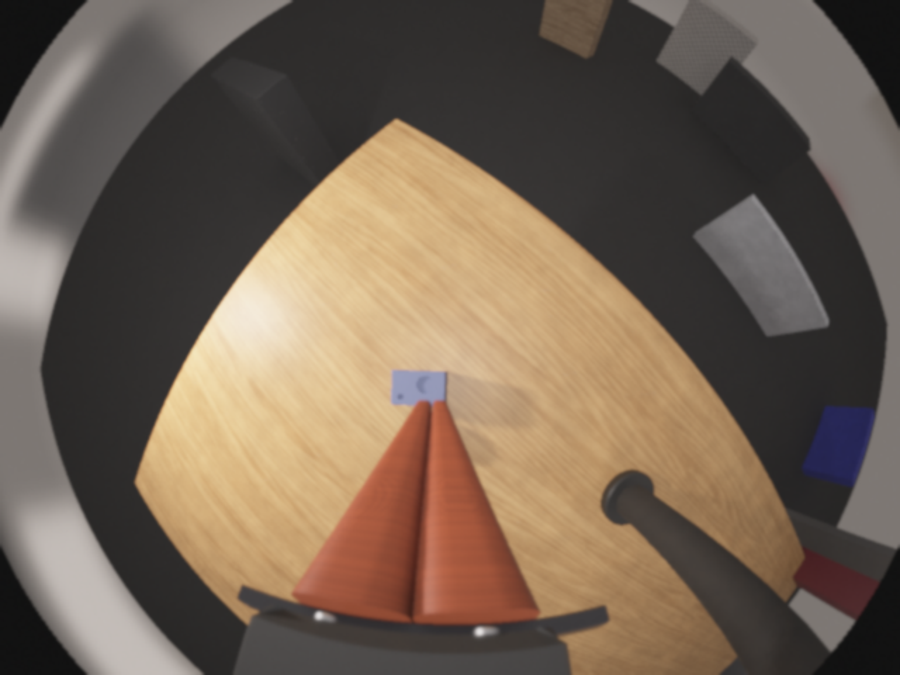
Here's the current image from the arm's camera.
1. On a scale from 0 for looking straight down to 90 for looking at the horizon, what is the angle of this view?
7 degrees.
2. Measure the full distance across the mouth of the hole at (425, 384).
0.021 m.
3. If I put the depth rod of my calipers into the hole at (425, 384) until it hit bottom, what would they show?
0.004 m.
